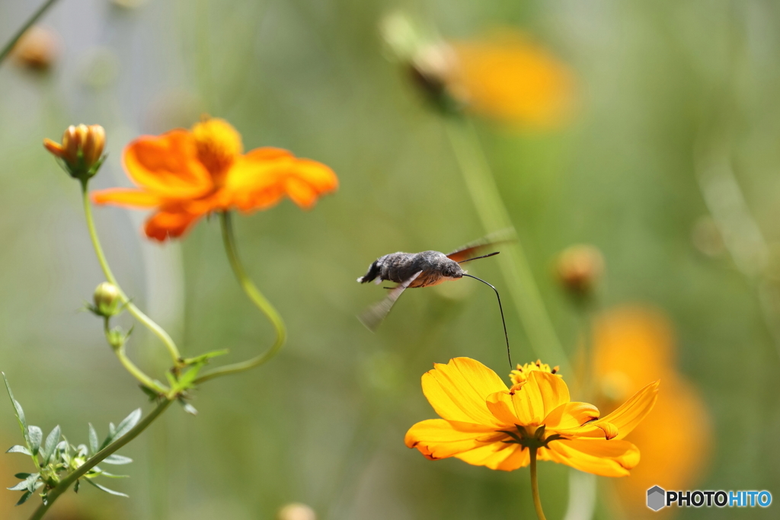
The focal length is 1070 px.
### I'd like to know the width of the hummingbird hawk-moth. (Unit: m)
0.038

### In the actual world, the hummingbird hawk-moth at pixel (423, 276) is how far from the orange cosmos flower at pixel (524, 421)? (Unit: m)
0.048

